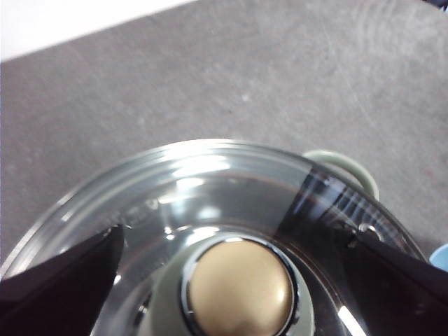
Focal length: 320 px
<question>I'd like the distance from the camera to the knob near (239, 288). Answer in cm. Answer in JSON.</question>
<answer>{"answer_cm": 11.9}</answer>
<question>Looking at this frame, how far are the fingertips from the lid near (211, 176)? Answer in cm. Answer in JSON.</question>
<answer>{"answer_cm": 10.3}</answer>
<question>Before grasping, in my camera's picture, do I need to go up or down to point straight at the knob near (239, 288)? Answer in JSON.</question>
<answer>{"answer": "down"}</answer>
<question>I need to line up with the knob near (239, 288). How far sideways? Answer in cm. Answer in JSON. Positive means right.</question>
<answer>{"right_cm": 0.3}</answer>
